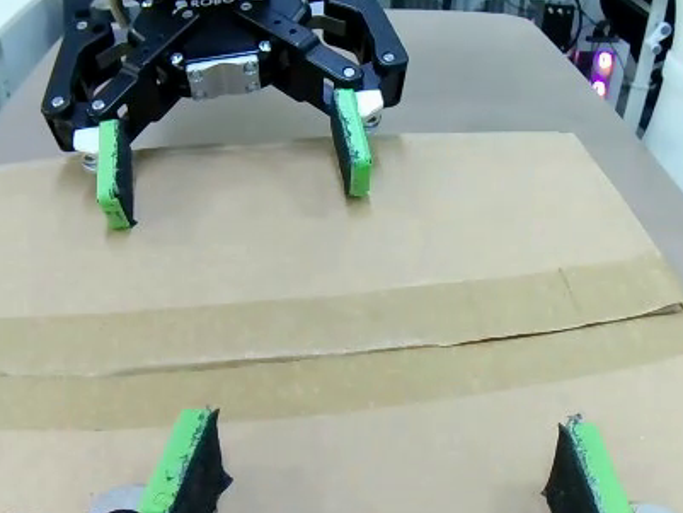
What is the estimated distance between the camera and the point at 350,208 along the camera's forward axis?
9.25 inches

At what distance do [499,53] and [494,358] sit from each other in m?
0.536

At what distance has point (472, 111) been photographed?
0.525m

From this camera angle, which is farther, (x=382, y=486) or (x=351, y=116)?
(x=351, y=116)

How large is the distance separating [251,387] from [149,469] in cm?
3.7

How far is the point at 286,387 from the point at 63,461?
0.066 metres

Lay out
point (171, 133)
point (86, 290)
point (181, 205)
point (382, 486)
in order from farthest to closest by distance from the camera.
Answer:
point (171, 133), point (181, 205), point (86, 290), point (382, 486)

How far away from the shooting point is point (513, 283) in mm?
203

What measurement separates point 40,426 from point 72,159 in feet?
0.481

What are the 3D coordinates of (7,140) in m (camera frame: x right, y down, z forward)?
(-0.304, -0.108, 0.502)

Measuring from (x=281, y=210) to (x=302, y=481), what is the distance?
11.5 cm

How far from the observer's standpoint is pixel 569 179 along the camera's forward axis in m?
0.250

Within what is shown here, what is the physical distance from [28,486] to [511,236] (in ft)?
0.591

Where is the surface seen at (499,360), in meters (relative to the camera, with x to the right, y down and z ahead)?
(0.047, 0.031, 0.177)

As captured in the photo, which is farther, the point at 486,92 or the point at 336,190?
the point at 486,92

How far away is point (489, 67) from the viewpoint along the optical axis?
1.982 ft

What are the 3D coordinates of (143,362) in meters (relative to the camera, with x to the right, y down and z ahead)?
(-0.059, 0.031, 0.177)

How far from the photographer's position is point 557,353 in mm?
178

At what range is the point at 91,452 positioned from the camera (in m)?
0.151

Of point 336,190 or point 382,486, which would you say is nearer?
point 382,486

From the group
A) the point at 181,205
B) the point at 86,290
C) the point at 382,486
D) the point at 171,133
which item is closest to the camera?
the point at 382,486

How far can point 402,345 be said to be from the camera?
0.599 feet

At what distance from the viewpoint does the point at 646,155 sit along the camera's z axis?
0.479m
